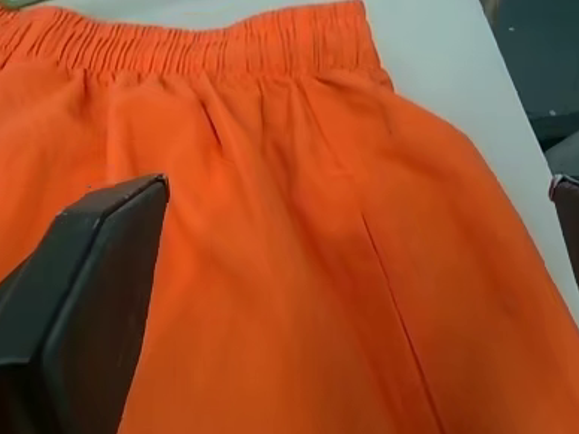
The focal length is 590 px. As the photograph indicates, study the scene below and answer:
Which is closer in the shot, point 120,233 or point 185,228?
point 120,233

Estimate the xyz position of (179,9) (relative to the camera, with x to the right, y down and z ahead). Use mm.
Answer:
(-53, -101, 281)

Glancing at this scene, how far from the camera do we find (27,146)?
0.195 m

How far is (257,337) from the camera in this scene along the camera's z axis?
16.6cm

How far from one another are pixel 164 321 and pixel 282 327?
0.114 ft

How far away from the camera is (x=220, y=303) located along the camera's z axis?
6.81 inches

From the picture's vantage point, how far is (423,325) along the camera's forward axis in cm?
17.1

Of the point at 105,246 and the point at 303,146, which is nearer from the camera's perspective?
the point at 105,246

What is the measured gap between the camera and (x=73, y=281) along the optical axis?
69mm

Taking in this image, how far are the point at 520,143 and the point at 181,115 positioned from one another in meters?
0.136

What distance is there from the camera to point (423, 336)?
17.0 centimetres

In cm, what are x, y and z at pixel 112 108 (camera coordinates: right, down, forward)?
(-6.3, -3.9, 20.9)

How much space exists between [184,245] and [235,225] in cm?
1.7

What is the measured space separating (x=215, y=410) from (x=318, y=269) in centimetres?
5.0

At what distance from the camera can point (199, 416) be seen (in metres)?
0.160

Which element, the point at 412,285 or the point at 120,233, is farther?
the point at 412,285

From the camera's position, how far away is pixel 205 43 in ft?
0.744

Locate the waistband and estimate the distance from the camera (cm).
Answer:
(127, 45), 22.9 cm
